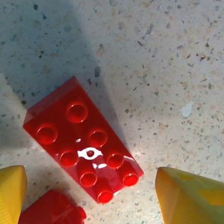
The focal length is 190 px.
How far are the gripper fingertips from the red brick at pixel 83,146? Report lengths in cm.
Roughly 1.6 centimeters

